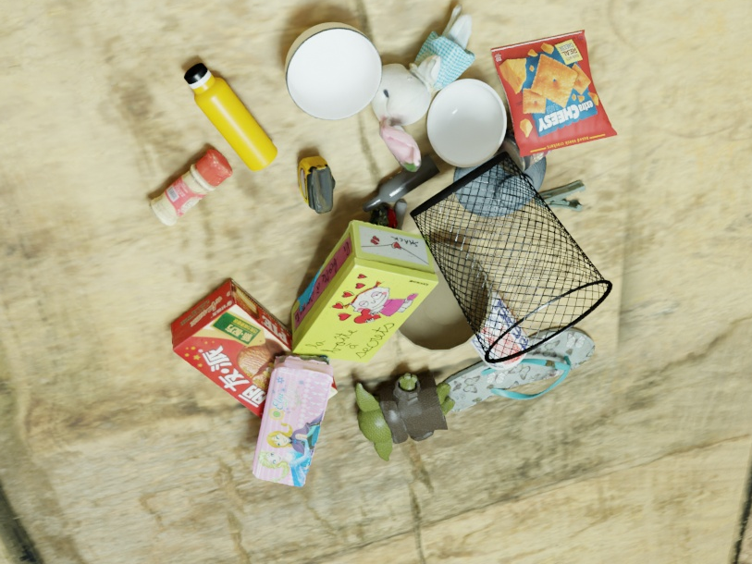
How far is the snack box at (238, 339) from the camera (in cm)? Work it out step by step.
Endpoints: (171, 323), (265, 397)
Physical size ≈ 17.0 cm
Apparent size = √((265 − 171)² + (397 − 323)²) = 120 px
Focal length ≈ 850 px
Depth = focal length × physical size ÷ apparent size = 850 × 17.0 ÷ 120 = 120.4 cm
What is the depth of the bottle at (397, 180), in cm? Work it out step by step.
Endpoints: (363, 207), (435, 163)
Physical size ≈ 11.3 cm
Apparent size = √((435 − 363)² + (207 − 163)²) = 84 px
Depth = focal length × physical size ÷ apparent size = 850 × 11.3 ÷ 84 = 114.3 cm
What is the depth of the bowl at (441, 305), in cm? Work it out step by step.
Endpoints: (442, 271), (405, 337)
Physical size ≈ 10.7 cm
Apparent size = √((442 − 405)² + (337 − 271)²) = 76 px
Depth = focal length × physical size ÷ apparent size = 850 × 10.7 ÷ 76 = 119.7 cm
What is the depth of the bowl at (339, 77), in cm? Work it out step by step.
Endpoints: (333, 22), (333, 120)
Physical size ≈ 11.5 cm
Apparent size = 120 − 22 = 98 px
Depth = focal length × physical size ÷ apparent size = 850 × 11.5 ÷ 98 = 99.7 cm
